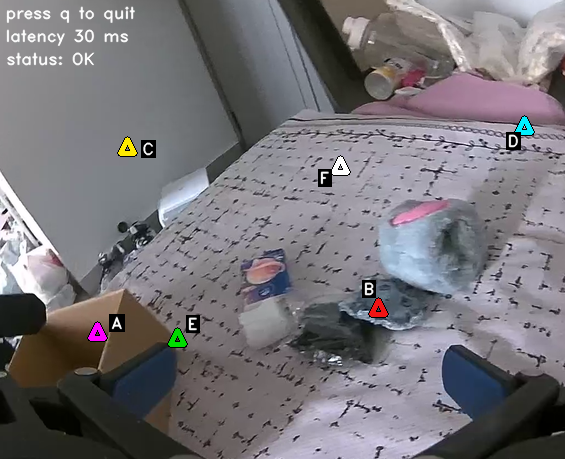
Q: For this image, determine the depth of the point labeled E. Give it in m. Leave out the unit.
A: 0.432
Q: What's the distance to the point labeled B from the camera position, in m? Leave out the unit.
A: 0.334
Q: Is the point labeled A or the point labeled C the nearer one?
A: point labeled A
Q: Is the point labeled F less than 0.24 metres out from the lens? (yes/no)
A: No.
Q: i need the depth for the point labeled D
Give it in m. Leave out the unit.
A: 0.468
